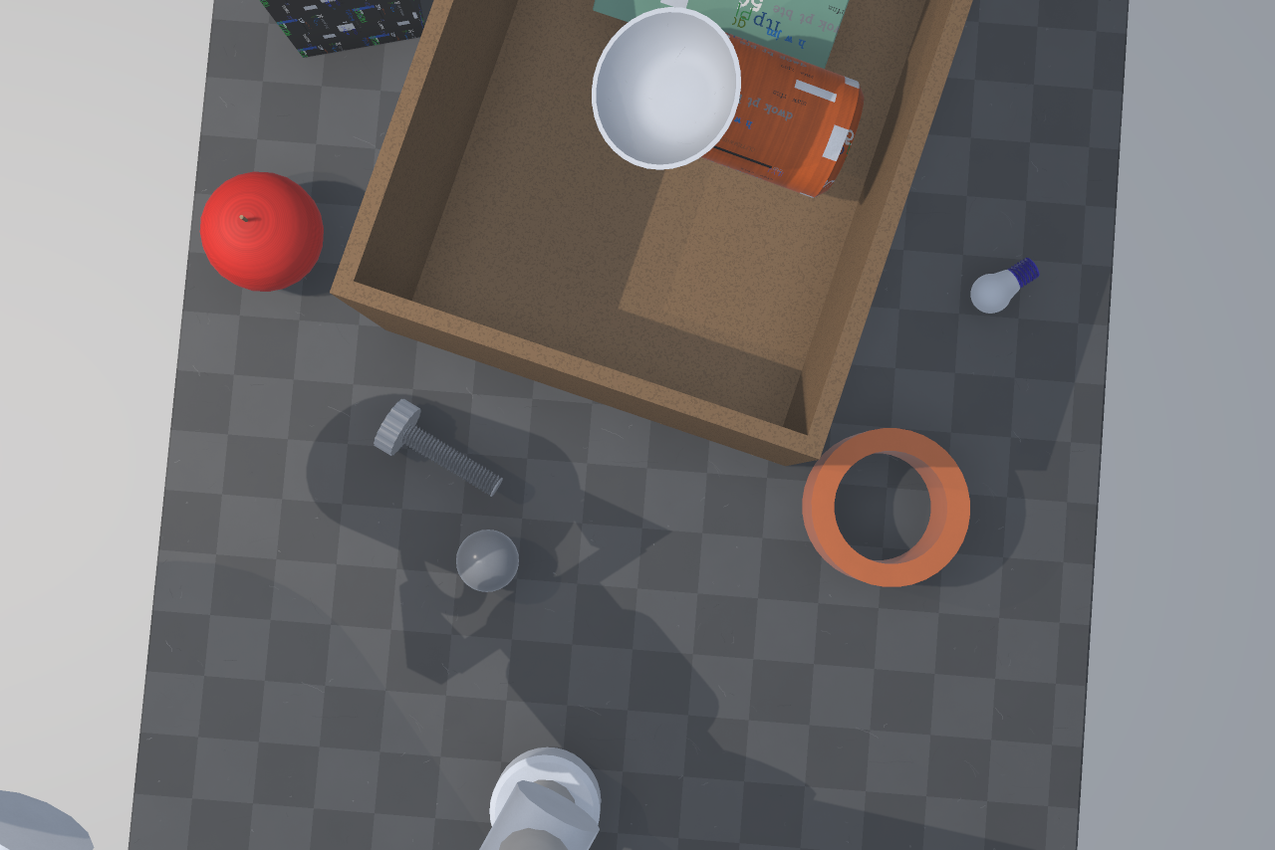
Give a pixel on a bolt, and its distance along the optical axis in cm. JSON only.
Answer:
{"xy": [428, 446], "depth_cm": 88.3}

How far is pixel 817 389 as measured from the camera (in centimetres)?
77.2

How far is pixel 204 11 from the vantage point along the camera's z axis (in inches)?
66.46

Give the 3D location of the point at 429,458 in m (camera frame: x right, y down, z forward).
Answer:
(-0.144, 0.023, 0.890)

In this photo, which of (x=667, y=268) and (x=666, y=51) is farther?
(x=667, y=268)

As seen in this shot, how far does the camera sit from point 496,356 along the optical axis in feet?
2.632

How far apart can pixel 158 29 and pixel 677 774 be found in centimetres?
128.1

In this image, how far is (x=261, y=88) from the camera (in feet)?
3.032

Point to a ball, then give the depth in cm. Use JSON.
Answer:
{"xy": [487, 560], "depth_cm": 86.3}

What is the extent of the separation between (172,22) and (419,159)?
1.069m

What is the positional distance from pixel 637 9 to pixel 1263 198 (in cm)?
115.3

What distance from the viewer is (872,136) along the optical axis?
920 millimetres

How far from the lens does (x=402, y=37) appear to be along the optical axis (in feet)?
3.019

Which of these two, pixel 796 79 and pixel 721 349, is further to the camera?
pixel 721 349

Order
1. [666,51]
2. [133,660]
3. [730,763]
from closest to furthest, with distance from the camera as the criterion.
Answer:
[666,51]
[730,763]
[133,660]

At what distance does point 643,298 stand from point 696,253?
0.163 feet

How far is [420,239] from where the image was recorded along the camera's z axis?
87.6cm

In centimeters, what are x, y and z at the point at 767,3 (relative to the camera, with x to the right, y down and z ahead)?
(8.6, -27.8, 84.7)

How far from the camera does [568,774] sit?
863 mm
